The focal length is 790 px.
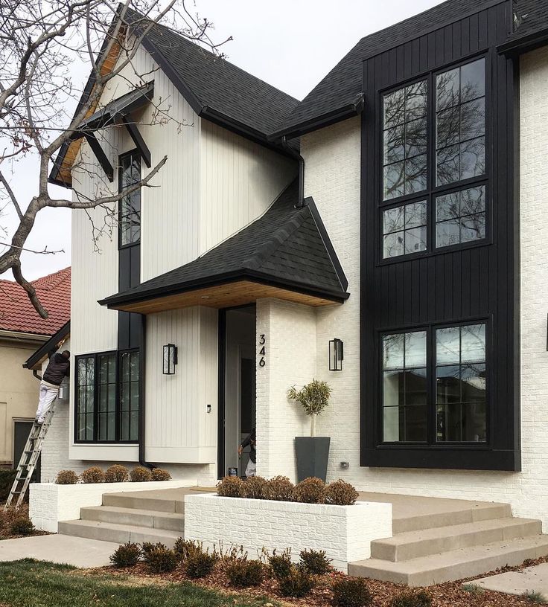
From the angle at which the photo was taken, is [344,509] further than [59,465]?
No

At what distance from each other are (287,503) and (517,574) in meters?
2.51

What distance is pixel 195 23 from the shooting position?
8.65 meters

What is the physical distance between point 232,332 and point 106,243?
3516mm

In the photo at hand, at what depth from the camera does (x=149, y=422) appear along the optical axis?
1412cm

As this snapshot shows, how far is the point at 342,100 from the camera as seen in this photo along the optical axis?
1321 centimetres

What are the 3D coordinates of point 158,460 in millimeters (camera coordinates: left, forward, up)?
(2030, 13812, -2748)

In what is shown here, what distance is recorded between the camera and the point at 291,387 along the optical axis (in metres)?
12.6

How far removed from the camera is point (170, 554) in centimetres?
857

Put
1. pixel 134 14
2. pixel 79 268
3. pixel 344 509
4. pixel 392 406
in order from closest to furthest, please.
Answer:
1. pixel 344 509
2. pixel 134 14
3. pixel 392 406
4. pixel 79 268

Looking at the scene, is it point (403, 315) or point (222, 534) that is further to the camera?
point (403, 315)

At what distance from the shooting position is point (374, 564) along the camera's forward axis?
781cm

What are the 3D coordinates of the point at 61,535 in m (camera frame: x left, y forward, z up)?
(3.08, 11.41, -3.37)

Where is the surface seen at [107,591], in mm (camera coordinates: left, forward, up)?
(1544, 7309, -2670)

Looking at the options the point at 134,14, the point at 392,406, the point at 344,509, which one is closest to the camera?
the point at 344,509

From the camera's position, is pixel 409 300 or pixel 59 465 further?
pixel 59 465

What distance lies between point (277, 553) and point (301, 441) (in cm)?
388

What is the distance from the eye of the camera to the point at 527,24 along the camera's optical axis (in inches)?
442

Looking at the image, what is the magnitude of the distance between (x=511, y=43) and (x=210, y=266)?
548 cm

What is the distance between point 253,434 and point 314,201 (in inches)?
164

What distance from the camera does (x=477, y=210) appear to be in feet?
36.9

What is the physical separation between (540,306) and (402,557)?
14.0ft

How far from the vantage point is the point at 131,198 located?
1532cm
